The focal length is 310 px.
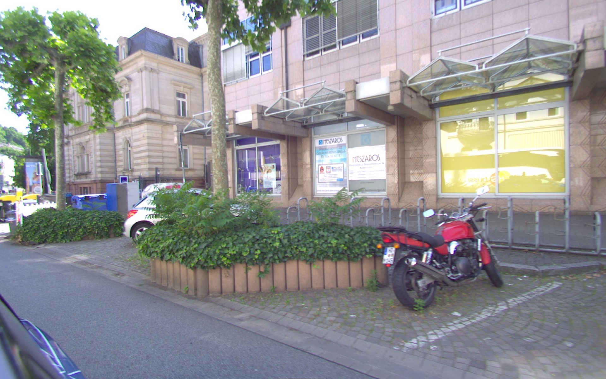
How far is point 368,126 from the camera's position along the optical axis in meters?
13.3

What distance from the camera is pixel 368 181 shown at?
43.2ft

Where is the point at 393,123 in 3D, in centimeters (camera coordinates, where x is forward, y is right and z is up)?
(1173, 355, 234)

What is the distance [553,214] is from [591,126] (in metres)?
2.49

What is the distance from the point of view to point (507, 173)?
10.4 meters

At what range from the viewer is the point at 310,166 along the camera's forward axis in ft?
47.0

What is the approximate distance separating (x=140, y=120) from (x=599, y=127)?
92.1 ft

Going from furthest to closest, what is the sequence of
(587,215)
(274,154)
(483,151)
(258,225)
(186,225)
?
(274,154) > (483,151) > (587,215) > (186,225) > (258,225)

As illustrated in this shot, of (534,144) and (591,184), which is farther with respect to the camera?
(534,144)

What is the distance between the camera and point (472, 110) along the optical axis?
434 inches

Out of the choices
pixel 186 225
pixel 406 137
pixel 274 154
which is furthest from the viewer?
pixel 274 154

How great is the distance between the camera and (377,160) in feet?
41.2

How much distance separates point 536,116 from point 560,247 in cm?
620

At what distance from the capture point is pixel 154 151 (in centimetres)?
2602

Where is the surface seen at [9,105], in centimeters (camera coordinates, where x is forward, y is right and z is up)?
(1085, -995, 279)

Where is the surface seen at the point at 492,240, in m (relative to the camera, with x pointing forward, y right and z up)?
(4.27, 2.64, -0.69)

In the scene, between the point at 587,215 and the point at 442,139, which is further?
the point at 442,139

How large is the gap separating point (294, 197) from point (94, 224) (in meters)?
8.17

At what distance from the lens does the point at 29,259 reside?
23.8 ft

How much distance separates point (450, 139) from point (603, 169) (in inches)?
165

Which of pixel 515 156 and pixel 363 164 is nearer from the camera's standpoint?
pixel 515 156

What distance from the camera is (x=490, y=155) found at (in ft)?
35.0

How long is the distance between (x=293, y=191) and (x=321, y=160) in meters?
2.20
